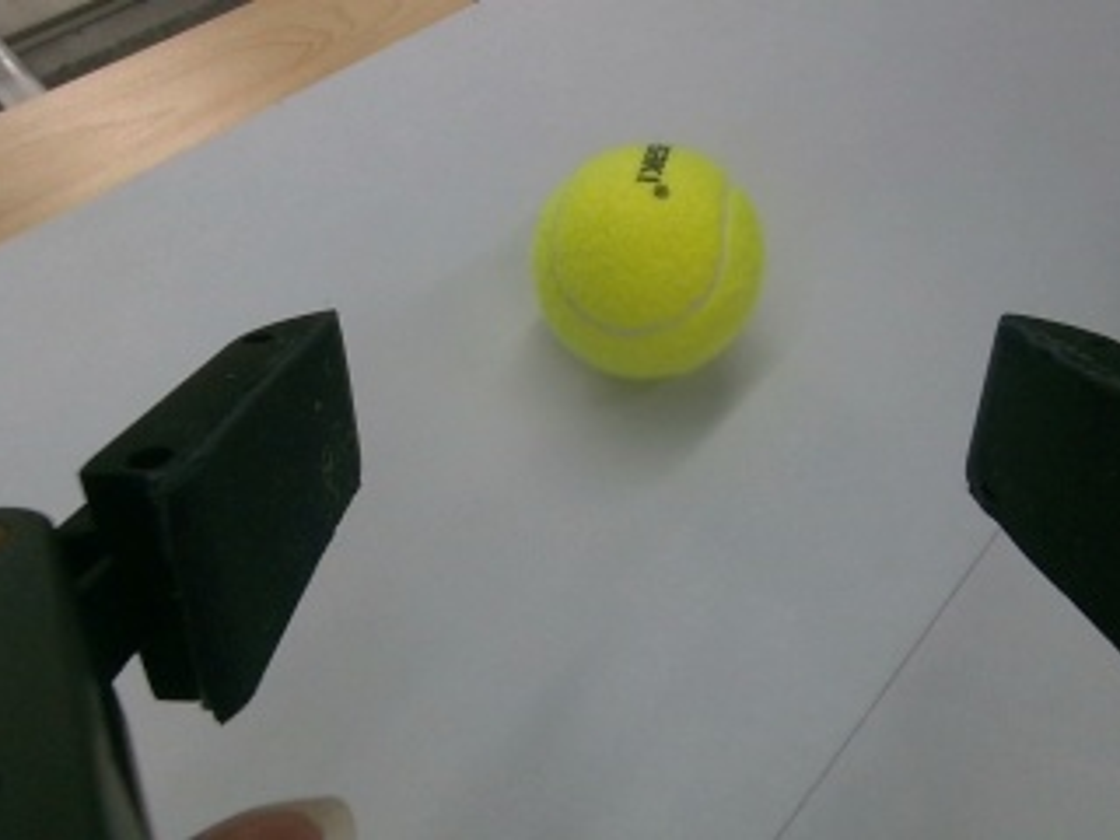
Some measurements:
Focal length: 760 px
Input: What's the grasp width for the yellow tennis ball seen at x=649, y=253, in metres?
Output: around 0.062 m
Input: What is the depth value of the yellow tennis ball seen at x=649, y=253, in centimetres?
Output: around 19.1 cm
